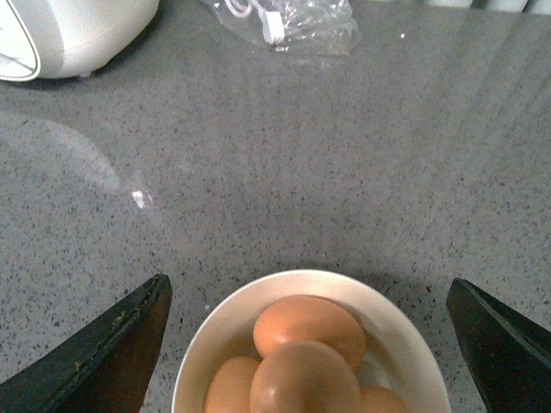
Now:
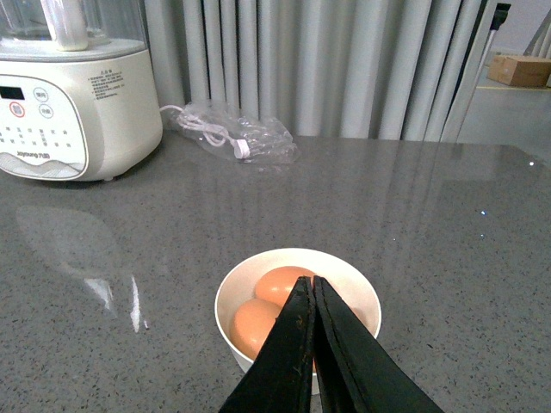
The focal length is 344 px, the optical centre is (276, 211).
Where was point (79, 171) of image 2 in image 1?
[32, 70]
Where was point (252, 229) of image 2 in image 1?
[273, 181]
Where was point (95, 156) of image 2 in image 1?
[48, 48]
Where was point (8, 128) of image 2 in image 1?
out of view
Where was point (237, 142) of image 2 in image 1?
[266, 16]
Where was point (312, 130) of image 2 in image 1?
out of view
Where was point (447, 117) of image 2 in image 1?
out of view
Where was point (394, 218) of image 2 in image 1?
[493, 177]
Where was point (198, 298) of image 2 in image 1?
[181, 307]
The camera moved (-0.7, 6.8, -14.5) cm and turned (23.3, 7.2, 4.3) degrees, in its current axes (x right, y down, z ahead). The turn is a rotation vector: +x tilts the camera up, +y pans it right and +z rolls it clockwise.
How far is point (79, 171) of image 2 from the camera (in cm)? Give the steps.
In image 1: (32, 70)
Lens distortion: small
Corrected for the turn = (32, 70) rotated by (-23.3, -7.2, -4.3) degrees = (-24, 231)
Parallax in x = -24 - 79 = -103 px
Pixels from centre = -24 - 276 = -300 px
Depth = (focal length * move right - pixels from centre * move ahead) / parallax = (344 * (-0.7) - (-300) * (-14.5)) / (-103) = (-240.8 - 4350) / (-103) = -4590.8 / (-103) = 44.6 cm
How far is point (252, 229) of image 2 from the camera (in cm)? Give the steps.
In image 1: (273, 181)
Lens distortion: small
Corrected for the turn = (273, 181) rotated by (-23.3, -7.2, -4.3) degrees = (231, 327)
Parallax in y = 327 - 229 = 98 px
Pixels from centre = 327 - 211 = 116 px
Depth = (focal length * move down - pixels from centre * move ahead) / parallax = (344 * 6.8 - 116 * (-14.5)) / 98 = (2339.2 - (-1682)) / 98 = 4021.2 / 98 = 41.0 cm
